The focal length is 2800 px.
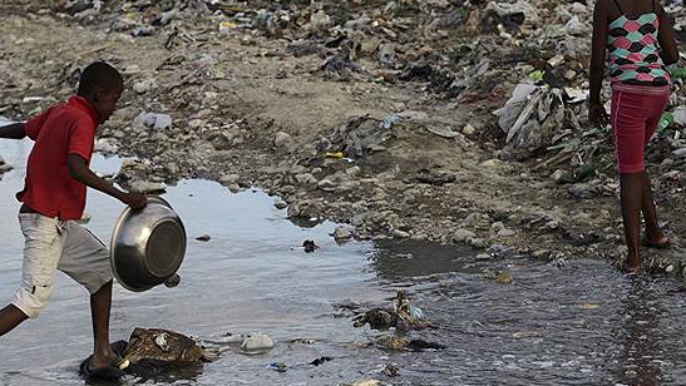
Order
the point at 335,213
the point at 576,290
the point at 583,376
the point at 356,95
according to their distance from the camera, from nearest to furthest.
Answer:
the point at 583,376 < the point at 576,290 < the point at 335,213 < the point at 356,95

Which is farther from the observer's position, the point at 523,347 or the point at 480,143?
the point at 480,143

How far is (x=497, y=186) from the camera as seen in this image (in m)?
13.5

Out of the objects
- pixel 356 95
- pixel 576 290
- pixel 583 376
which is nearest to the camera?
pixel 583 376

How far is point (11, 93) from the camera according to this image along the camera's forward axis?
19.0m

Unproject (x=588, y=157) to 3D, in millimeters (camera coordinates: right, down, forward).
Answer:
(1192, -173, 13605)

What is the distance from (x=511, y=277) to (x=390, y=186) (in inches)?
99.7

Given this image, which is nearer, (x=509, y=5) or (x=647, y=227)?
(x=647, y=227)

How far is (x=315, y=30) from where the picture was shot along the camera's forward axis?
19390mm

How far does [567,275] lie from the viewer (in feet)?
36.9

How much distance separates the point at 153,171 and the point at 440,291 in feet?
14.1

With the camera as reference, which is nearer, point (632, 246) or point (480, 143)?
point (632, 246)

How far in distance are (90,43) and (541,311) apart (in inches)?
405

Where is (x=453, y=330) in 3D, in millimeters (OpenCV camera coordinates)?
(395, 491, 10037)

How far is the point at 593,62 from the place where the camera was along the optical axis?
430 inches

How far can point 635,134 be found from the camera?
11.0m

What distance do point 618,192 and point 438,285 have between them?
70.3 inches

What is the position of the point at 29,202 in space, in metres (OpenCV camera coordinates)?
(-0.98, 0.03, 8.77)

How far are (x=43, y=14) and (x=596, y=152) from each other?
9.76 metres

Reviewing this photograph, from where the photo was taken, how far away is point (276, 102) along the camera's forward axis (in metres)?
16.3

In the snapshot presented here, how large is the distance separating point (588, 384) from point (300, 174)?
5.61 m

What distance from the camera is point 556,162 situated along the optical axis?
13.8 meters

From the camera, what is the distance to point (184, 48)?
19102mm
